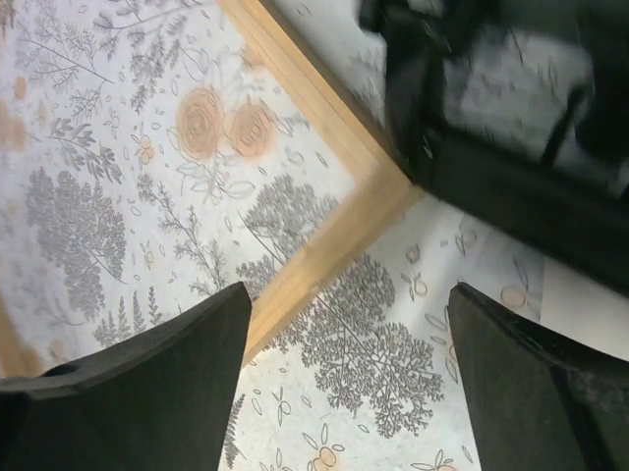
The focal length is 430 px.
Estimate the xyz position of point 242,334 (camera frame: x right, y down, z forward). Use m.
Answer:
(-0.024, 0.033, 0.143)

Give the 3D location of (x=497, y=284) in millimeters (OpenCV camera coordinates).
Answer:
(67, 18, 149)

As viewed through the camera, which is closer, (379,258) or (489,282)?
(489,282)

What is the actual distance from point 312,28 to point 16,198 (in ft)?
1.11

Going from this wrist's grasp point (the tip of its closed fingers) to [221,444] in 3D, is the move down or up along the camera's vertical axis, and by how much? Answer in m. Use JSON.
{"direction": "down", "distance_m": 0.039}

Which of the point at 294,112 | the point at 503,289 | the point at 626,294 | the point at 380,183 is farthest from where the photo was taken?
the point at 294,112

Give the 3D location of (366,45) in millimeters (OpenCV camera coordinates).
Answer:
(22, -79, 176)

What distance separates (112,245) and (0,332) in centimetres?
21.2

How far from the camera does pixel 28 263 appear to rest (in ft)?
1.28

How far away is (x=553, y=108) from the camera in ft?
0.44

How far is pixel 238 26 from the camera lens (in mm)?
220

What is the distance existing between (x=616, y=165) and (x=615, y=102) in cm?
1.7

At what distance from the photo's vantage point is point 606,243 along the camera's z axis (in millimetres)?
111

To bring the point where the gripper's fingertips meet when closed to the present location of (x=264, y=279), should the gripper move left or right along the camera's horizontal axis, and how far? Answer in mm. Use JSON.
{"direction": "left", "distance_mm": 37}

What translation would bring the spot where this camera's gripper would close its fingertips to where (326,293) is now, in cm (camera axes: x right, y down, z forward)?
(-0.6, 0.7, 4.8)

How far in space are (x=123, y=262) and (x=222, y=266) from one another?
9.9 cm

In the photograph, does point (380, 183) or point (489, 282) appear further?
point (380, 183)

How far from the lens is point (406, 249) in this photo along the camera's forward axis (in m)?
0.17

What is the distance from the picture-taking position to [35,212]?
37.5 centimetres

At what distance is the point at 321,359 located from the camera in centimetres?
20.0

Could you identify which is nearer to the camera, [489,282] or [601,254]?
[601,254]

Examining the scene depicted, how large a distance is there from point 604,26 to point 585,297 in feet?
0.27

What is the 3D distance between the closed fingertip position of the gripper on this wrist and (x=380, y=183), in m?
0.05

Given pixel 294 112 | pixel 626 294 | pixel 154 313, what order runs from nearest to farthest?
pixel 626 294 < pixel 294 112 < pixel 154 313

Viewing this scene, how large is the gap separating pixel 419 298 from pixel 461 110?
0.244 feet

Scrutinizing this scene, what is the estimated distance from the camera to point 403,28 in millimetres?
122

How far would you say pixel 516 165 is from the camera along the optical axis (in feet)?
0.41
